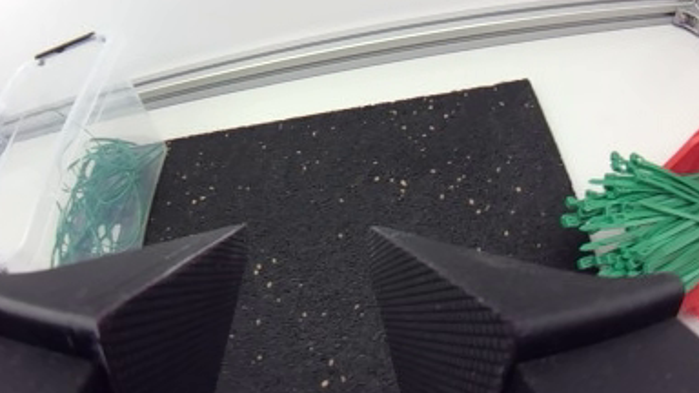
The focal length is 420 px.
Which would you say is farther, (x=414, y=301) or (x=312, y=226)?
(x=312, y=226)

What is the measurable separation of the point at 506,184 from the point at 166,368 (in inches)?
15.00

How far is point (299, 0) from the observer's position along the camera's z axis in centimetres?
48.7

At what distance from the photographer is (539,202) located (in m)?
0.38

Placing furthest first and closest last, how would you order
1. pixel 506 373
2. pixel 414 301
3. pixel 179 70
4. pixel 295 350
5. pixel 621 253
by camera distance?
pixel 179 70, pixel 295 350, pixel 621 253, pixel 414 301, pixel 506 373

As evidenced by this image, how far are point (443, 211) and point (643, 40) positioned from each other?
1.370ft

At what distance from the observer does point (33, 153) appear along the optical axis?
1.365ft

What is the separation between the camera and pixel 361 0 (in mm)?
492

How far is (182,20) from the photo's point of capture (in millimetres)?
496

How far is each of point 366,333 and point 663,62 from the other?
52.3 centimetres

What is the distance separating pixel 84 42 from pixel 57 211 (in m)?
0.22

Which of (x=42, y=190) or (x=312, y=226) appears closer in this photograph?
(x=42, y=190)

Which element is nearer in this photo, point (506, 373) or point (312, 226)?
point (506, 373)

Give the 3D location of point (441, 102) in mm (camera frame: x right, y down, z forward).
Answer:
(107, -105, 461)

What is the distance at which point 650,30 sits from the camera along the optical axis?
47.1 cm

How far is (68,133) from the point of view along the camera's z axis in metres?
0.30

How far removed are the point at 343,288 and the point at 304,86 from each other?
11.30 inches

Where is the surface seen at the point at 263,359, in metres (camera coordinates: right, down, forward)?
(-0.074, 0.150, 0.350)

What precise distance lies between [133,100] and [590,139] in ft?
1.72

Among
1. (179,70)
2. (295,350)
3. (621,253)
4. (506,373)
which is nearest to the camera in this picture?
(506,373)

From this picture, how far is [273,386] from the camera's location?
335mm

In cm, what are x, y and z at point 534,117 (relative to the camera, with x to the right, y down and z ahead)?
(20.8, -8.1, 42.4)

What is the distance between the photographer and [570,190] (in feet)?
1.22
